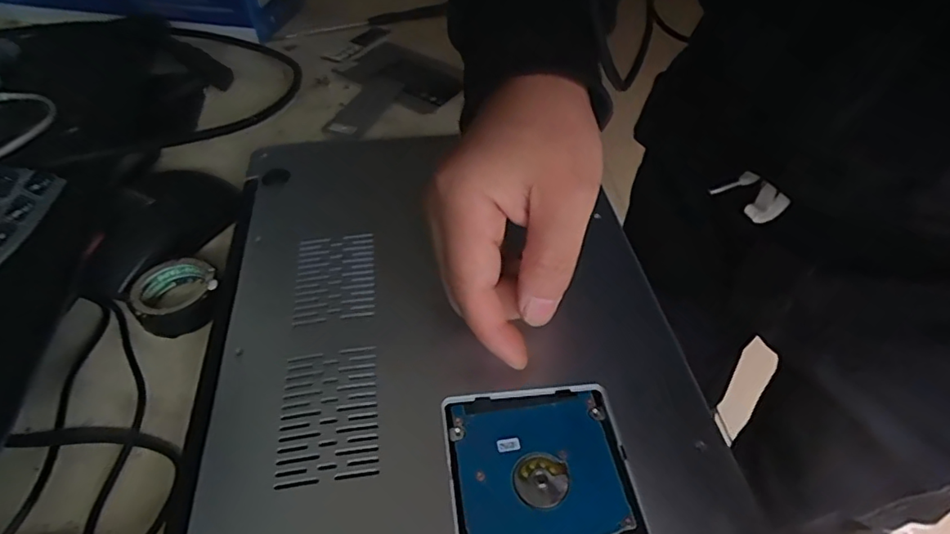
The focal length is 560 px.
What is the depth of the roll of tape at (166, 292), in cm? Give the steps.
Edges: (126, 300), (214, 300)
True size ~ 4.8 cm
Apparent size = 214 - 126 = 88 px
Depth = focal length * true size / apparent size = 560 * 4.8 / 88 = 30.5 cm
